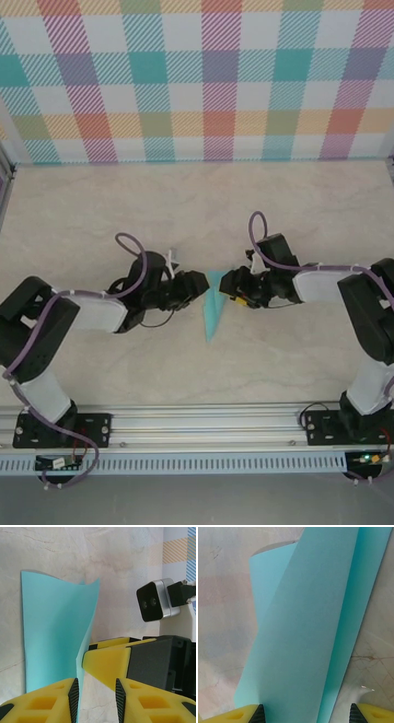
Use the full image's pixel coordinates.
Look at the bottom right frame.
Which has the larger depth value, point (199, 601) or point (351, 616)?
point (199, 601)

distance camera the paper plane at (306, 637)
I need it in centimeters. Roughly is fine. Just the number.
8

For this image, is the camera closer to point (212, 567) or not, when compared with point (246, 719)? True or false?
False

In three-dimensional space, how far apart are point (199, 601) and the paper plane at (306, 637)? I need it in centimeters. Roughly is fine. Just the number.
15

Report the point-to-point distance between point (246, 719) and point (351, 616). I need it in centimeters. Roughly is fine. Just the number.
5

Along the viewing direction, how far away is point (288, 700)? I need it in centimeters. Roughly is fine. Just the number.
9

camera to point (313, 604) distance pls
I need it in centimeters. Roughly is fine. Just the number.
8

